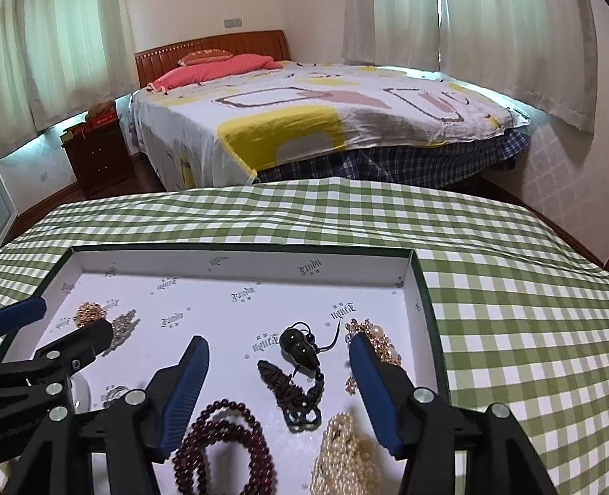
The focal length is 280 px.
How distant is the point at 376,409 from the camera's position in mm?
81

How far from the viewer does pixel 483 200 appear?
0.360m

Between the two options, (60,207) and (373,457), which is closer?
(373,457)

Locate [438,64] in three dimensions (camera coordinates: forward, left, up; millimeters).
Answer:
(1217, -781, 1041)

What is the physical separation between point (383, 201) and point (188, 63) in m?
1.978

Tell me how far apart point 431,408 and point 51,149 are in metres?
2.599

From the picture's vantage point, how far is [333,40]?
5.834ft

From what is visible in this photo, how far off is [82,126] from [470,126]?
2.175 metres

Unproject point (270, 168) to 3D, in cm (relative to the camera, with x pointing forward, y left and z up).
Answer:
(42.9, 5.2, 12.4)

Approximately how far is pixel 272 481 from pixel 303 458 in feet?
0.069

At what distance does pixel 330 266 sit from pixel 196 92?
40.44 inches

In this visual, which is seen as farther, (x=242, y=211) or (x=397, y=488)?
(x=242, y=211)

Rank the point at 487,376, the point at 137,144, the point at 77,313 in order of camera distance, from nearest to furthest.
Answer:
the point at 487,376
the point at 77,313
the point at 137,144

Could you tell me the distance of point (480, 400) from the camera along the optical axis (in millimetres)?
136

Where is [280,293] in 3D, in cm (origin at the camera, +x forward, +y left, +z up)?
(21.1, 1.8, -3.5)

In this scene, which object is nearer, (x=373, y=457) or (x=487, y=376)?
(x=373, y=457)

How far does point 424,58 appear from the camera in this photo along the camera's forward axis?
1215mm

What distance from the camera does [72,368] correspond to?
3.27 inches

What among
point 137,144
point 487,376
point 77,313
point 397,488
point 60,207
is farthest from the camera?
point 137,144

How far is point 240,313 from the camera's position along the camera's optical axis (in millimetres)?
197

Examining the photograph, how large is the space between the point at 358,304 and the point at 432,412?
13.5 centimetres

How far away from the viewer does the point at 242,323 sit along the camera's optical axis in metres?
0.190

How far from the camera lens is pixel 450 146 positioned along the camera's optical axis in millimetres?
669
